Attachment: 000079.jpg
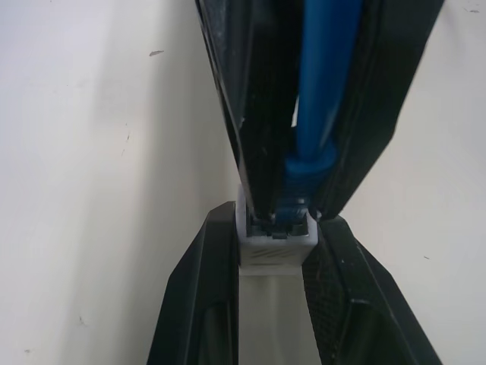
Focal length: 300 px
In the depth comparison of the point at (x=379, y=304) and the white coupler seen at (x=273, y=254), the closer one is the point at (x=379, y=304).
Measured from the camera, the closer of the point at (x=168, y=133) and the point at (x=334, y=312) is the point at (x=334, y=312).
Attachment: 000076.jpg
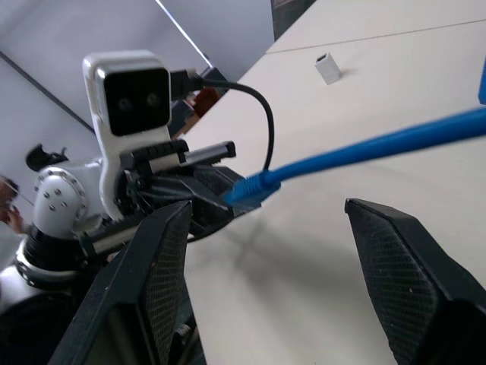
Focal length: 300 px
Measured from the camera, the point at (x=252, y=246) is 0.279 meters away.
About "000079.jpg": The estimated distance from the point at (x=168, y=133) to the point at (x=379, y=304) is 0.106 meters.
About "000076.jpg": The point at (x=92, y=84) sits 0.164 meters from the camera.
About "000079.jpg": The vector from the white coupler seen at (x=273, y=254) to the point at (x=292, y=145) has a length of 0.037 meters.
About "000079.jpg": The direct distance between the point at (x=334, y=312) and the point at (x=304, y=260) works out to 0.020 meters.
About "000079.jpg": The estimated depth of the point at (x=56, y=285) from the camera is 0.107 meters.
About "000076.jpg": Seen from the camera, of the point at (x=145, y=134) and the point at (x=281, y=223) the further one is the point at (x=281, y=223).
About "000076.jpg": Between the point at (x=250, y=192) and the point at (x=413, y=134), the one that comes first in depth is the point at (x=413, y=134).
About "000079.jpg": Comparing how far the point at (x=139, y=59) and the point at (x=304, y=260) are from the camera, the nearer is the point at (x=304, y=260).
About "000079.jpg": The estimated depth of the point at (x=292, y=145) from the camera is 0.054 meters.
